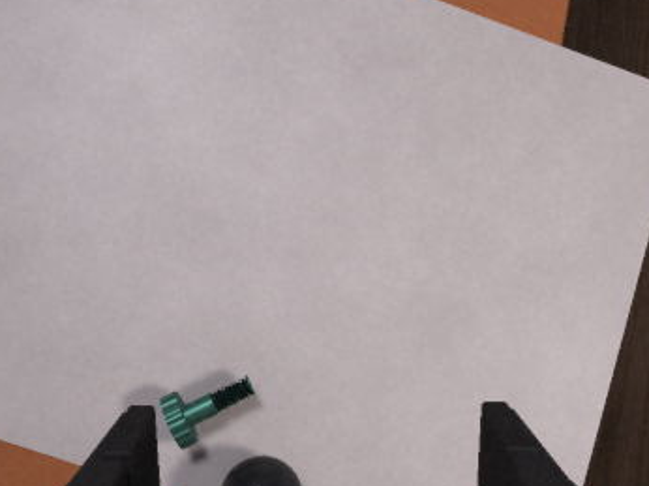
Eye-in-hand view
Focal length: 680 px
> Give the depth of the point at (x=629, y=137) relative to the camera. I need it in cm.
about 41 centimetres
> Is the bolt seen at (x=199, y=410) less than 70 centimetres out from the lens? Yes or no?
yes
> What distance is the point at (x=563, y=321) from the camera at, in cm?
about 39 centimetres
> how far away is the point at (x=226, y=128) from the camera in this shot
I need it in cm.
about 39 centimetres
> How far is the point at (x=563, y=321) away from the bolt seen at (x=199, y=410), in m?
about 0.21 metres
